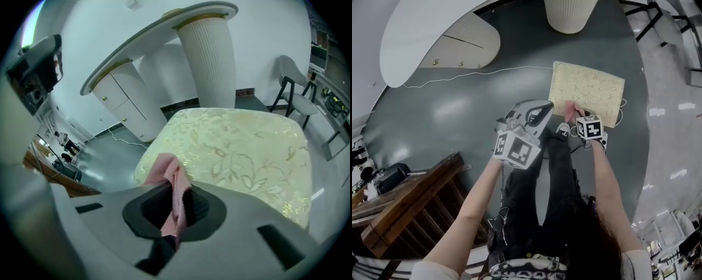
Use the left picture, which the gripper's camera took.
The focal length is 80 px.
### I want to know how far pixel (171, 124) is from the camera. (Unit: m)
0.215 metres

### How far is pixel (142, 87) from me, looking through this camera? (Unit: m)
0.585 metres

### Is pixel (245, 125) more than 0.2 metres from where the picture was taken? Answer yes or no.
no

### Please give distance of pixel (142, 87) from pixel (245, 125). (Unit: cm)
73.0 centimetres

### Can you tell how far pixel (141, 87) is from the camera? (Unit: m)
0.578 metres

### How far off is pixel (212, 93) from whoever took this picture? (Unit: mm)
445 millimetres

